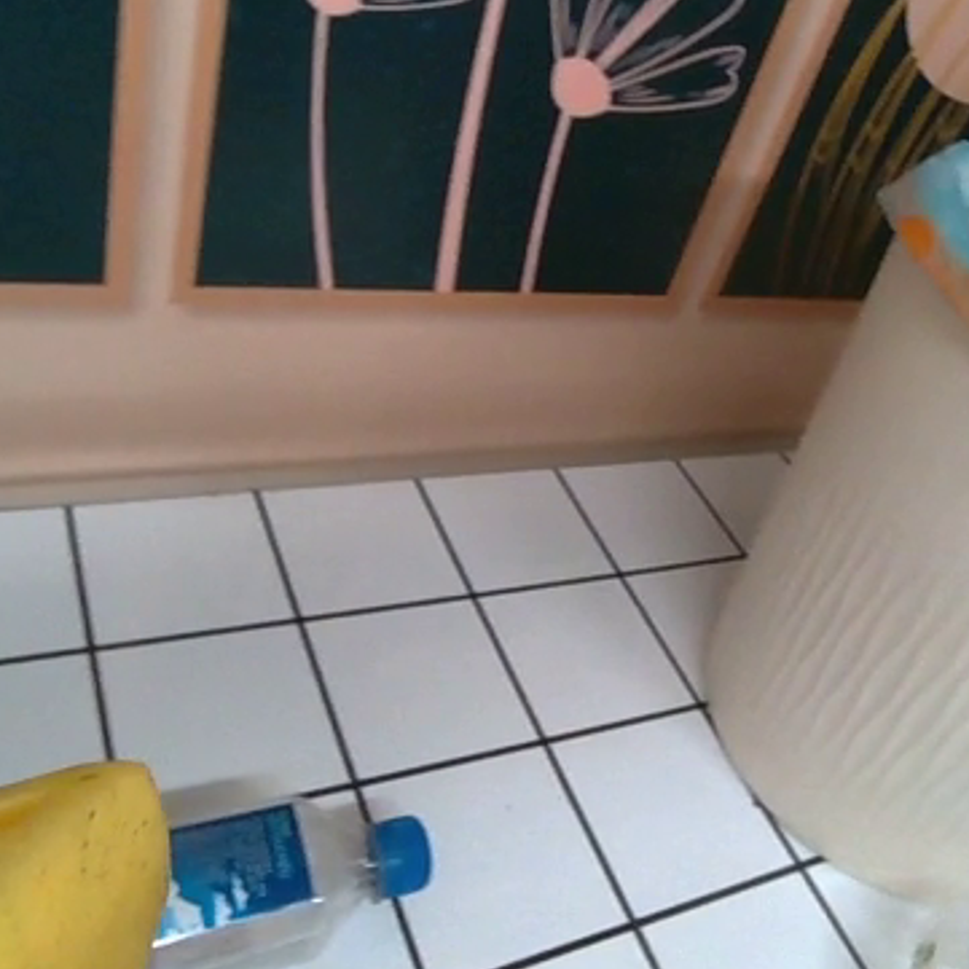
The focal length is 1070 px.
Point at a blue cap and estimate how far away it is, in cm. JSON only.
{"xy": [403, 854], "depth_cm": 42.4}
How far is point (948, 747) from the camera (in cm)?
46.1
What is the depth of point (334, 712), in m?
0.514
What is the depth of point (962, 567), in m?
0.422
